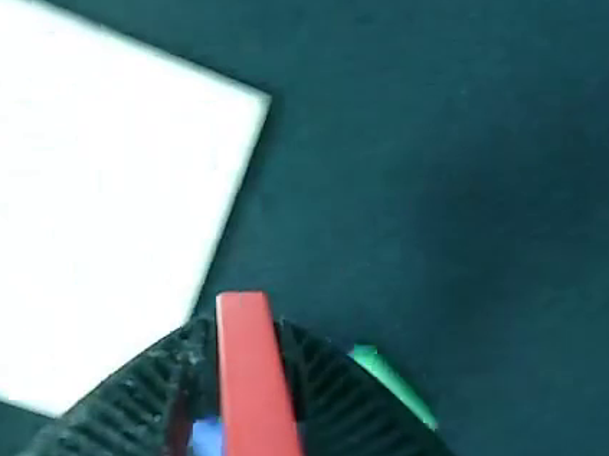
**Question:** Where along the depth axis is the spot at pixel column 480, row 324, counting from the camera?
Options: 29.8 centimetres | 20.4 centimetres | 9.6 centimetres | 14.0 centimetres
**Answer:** 20.4 centimetres

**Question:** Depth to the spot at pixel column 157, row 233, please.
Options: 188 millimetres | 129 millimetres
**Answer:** 188 millimetres

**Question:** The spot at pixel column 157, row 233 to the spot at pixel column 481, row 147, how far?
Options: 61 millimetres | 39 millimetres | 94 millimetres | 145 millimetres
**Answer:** 94 millimetres

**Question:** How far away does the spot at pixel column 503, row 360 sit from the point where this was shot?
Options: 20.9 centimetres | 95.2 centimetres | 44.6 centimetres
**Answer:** 20.9 centimetres

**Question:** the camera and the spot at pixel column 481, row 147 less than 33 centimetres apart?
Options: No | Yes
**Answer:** Yes

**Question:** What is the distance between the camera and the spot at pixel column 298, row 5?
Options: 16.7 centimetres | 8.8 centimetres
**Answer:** 16.7 centimetres

